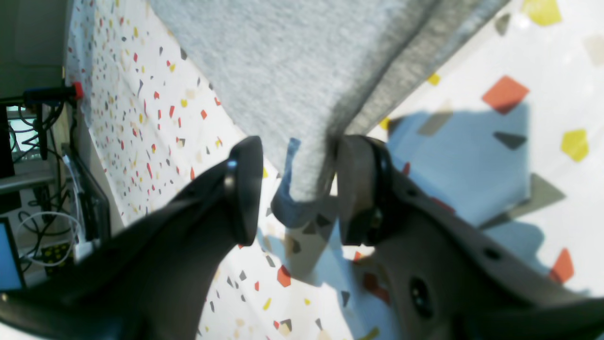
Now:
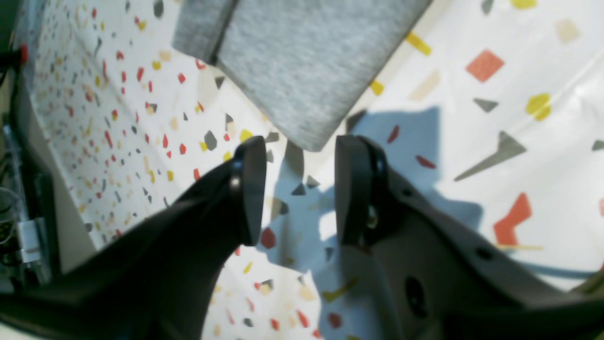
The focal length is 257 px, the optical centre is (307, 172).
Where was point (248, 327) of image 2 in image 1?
out of view
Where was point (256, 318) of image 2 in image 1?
out of view
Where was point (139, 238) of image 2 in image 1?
on the gripper
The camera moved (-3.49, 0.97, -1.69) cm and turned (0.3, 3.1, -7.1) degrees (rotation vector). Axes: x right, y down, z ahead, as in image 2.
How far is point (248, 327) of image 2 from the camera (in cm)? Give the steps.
In image 1: out of view, so can't triangulate
Estimated depth: about 19.2 cm
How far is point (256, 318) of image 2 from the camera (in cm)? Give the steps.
In image 1: out of view, so can't triangulate
Estimated depth: about 18.5 cm
